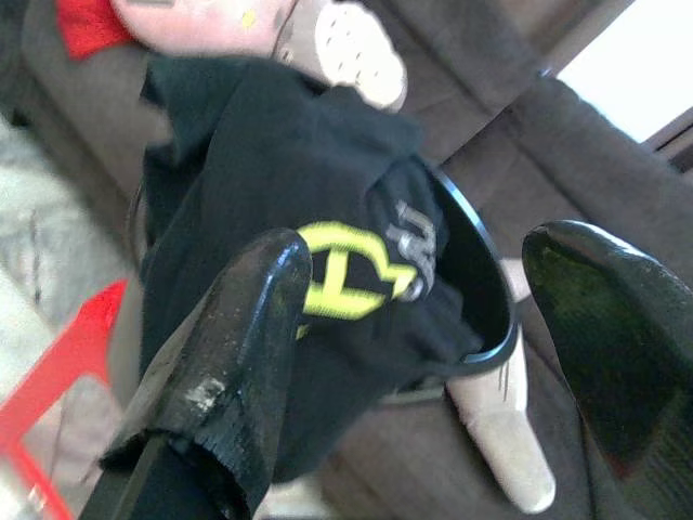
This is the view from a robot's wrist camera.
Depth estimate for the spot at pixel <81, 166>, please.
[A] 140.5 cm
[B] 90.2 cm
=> [B] 90.2 cm
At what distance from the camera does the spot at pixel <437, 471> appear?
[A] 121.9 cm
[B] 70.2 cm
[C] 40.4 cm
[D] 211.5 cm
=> [B] 70.2 cm
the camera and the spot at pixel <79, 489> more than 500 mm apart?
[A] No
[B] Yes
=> [B] Yes
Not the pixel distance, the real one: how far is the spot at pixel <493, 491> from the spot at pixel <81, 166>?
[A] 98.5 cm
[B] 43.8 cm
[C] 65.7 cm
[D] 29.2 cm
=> [A] 98.5 cm
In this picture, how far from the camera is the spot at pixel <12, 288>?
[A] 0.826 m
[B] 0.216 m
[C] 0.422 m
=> [A] 0.826 m
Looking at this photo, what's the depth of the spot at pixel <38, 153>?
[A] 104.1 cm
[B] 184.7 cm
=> [A] 104.1 cm
